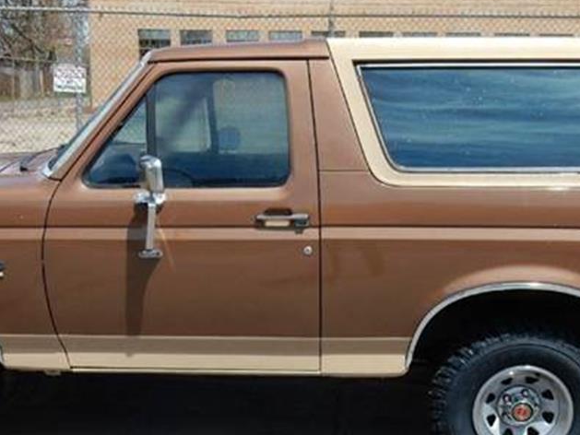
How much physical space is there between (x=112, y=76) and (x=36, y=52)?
19.7 m

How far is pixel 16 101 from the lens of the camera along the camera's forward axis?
36.1 metres

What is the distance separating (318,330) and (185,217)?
0.78 meters

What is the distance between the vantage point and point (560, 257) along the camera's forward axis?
3459mm

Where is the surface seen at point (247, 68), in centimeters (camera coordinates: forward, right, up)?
(372, -19, 66)

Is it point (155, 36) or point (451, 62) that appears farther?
point (155, 36)

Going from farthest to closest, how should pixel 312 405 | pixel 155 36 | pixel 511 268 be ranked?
pixel 155 36 > pixel 312 405 > pixel 511 268

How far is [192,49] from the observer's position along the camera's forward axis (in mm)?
3793

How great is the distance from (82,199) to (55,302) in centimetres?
49

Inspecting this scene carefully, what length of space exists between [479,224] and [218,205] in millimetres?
1126

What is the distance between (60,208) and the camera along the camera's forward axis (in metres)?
3.62

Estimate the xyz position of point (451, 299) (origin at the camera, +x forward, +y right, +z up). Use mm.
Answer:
(3512, 702, -356)

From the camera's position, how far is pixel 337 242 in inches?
139

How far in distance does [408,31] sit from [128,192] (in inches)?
1086

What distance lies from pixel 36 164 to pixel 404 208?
187cm

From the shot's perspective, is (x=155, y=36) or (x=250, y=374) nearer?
(x=250, y=374)

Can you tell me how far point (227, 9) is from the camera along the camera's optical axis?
37185mm

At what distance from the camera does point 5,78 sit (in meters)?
46.0

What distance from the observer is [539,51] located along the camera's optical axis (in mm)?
3642

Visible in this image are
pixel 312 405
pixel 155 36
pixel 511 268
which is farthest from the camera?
pixel 155 36

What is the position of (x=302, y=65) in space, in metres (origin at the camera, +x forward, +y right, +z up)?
(3.68, 0.06, 0.67)

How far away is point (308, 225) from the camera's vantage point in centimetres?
354
